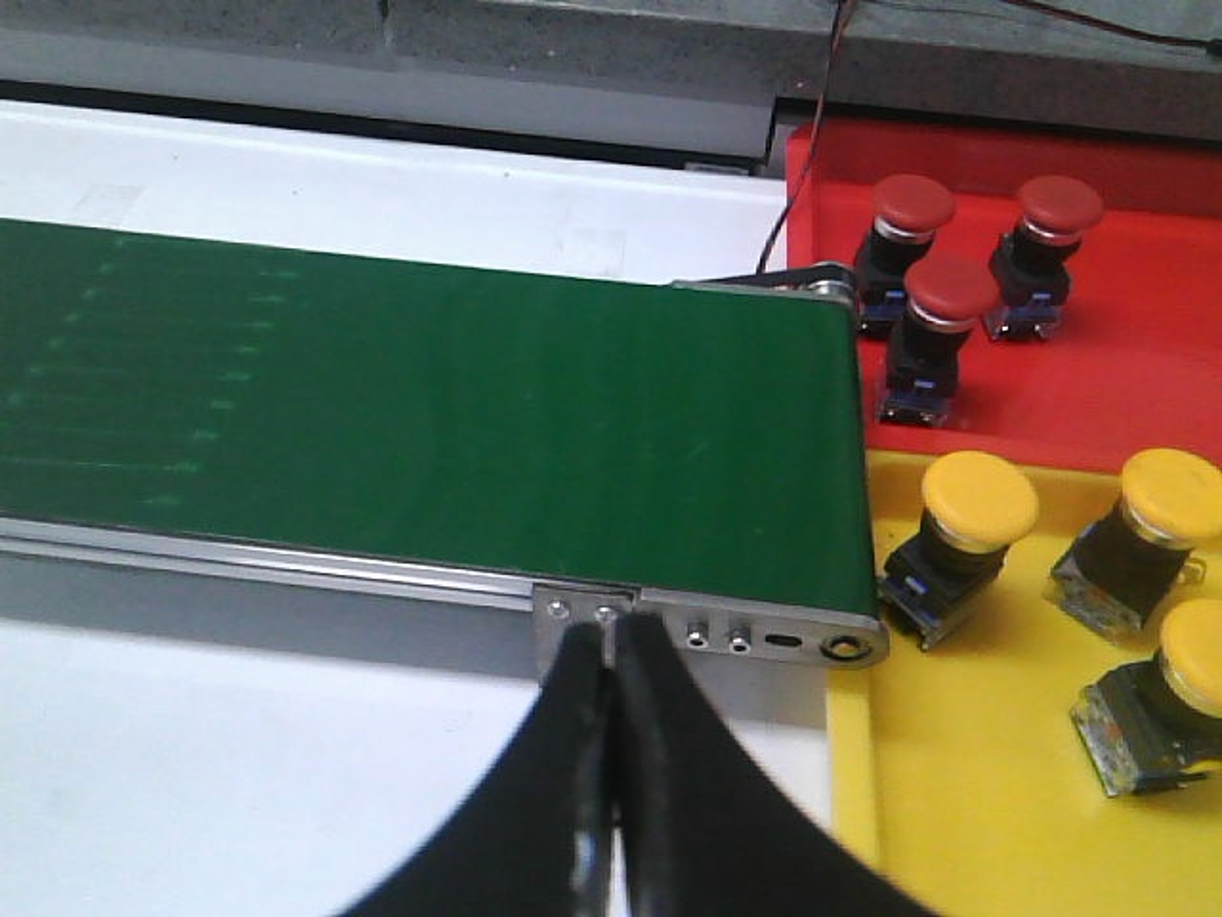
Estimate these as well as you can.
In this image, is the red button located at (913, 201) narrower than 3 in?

yes

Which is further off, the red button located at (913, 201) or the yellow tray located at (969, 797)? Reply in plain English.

Ranking the red button located at (913, 201) and the yellow tray located at (969, 797) by depth, the farther comes out as the red button.

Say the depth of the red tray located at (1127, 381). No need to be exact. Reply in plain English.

From the viewpoint of this photo, the red tray located at (1127, 381) is 18 in away.

